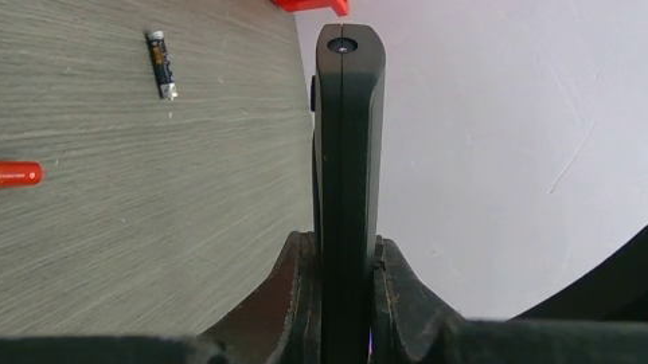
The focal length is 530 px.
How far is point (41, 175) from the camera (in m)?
0.216
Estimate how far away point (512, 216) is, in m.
0.725
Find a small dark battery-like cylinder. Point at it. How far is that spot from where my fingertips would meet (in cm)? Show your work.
Where the fingertips would meet: pixel (346, 250), depth ≈ 14.9 cm
Small dark battery-like cylinder: pixel (161, 65), depth ≈ 33.0 cm
Ahead = object depth - fingertip depth = 33.0 - 14.9 = 18.1 cm
Right of the fingertips ≈ -12.0 cm
Down from the fingertips ≈ -9.4 cm
Straight-line distance = sqrt(ahead^2 + right^2 + down^2) = sqrt(18.1^2 + (-12.0)^2 + (-9.4)^2) = 23.7 cm
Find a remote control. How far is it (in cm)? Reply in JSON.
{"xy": [348, 170], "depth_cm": 10.0}
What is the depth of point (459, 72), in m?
0.709
